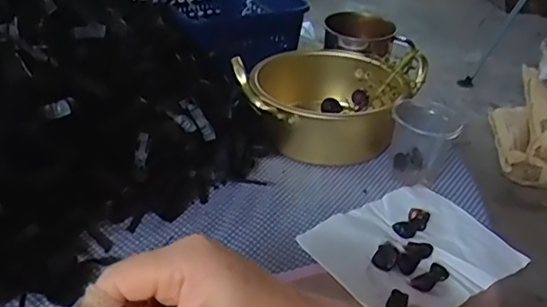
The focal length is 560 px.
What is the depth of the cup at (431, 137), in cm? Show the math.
Edges: (428, 101), (428, 186)
True span ≈ 8.7 cm
Span in pixels = 186 - 101 = 85 px
Distance = focal length · true span / span in pixels = 560 · 8.7 / 85 = 57.3 cm
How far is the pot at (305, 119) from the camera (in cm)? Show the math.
Edges: (235, 76), (427, 74)
True span ≈ 21.6 cm
Span in pixels = √((427 - 235)² + (76 - 74)²) = 192 px
Distance = focal length · true span / span in pixels = 560 · 21.6 / 192 = 63.0 cm
